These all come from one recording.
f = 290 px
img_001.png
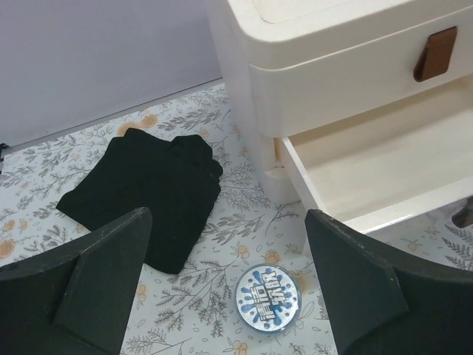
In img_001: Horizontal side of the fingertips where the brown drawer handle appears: right
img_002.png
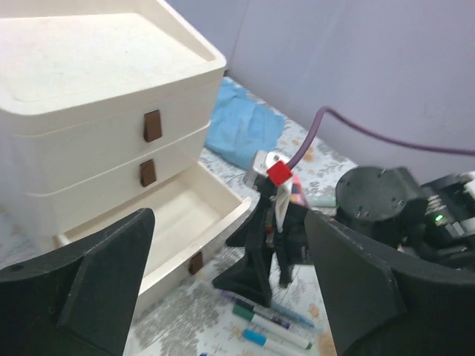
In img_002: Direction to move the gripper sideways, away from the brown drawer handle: right.
